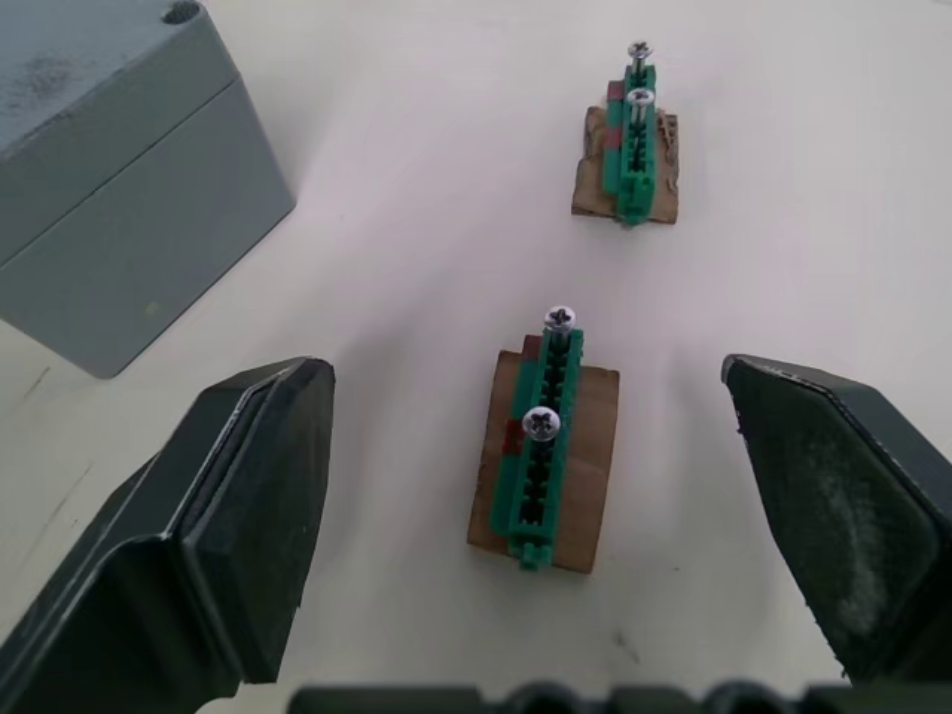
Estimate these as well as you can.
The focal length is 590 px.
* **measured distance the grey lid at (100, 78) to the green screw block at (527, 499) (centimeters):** 10.6
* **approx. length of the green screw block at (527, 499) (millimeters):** 40
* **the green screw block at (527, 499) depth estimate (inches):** 3.9
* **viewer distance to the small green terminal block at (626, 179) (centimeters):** 14.0
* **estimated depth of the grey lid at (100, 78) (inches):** 4.1
